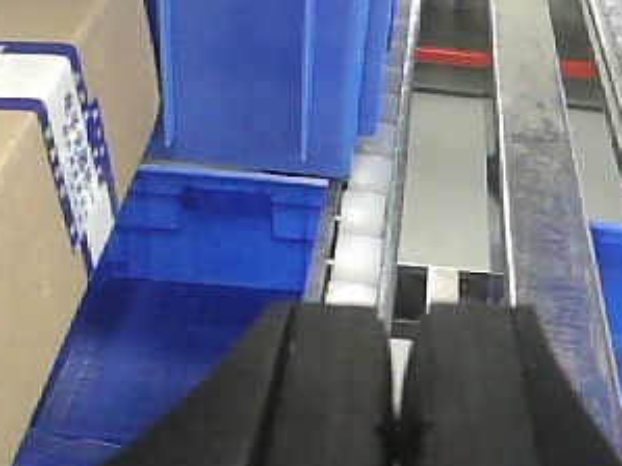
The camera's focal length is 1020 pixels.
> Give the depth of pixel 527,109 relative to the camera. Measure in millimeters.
538 millimeters.
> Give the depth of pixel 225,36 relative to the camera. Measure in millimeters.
449 millimeters.
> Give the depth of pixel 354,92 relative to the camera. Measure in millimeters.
448 millimeters.
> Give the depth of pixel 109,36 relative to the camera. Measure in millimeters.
411 millimeters.
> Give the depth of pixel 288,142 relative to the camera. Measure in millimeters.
468 millimeters.
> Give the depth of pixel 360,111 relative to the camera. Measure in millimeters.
478 millimeters.
